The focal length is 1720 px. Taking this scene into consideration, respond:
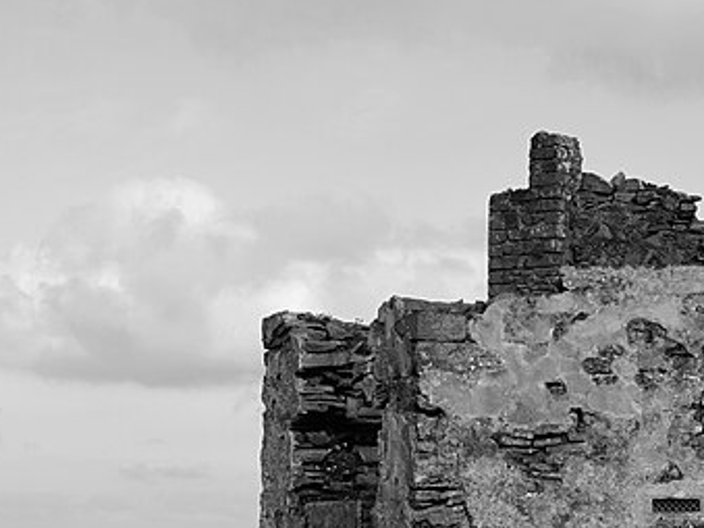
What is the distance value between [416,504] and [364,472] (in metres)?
3.65

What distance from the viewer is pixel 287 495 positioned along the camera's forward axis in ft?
63.7

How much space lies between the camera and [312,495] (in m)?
19.2

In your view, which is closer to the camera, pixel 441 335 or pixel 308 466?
pixel 441 335

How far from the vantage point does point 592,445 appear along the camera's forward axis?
1531 cm

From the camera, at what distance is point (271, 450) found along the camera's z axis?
20188 millimetres

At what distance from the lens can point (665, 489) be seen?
15.2m

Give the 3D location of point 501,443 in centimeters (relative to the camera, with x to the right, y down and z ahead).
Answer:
(134, 161, 1542)

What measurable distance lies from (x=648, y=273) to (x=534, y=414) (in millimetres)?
1634

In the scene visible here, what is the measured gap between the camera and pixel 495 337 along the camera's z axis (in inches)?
612

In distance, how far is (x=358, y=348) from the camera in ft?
63.4

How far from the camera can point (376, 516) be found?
16.6m

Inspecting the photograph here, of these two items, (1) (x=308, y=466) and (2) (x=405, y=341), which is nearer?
(2) (x=405, y=341)

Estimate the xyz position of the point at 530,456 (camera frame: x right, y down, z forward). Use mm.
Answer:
(1600, 1719, 15384)

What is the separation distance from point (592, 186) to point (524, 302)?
4.99 feet

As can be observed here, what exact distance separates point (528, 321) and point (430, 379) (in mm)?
1027

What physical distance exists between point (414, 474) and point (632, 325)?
7.77 ft

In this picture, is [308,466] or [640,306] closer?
[640,306]

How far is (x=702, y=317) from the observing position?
15.2 meters

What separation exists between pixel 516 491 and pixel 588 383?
3.81 feet

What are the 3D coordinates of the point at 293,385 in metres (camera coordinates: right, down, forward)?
(-0.65, 1.36, 19.29)
